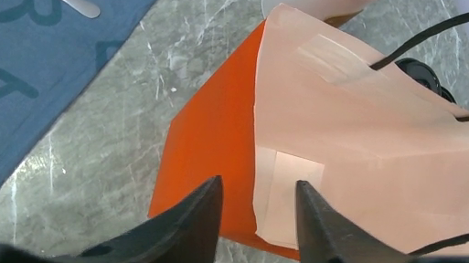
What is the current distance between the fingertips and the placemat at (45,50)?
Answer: 32.3 cm
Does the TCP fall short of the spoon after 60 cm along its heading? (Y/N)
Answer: N
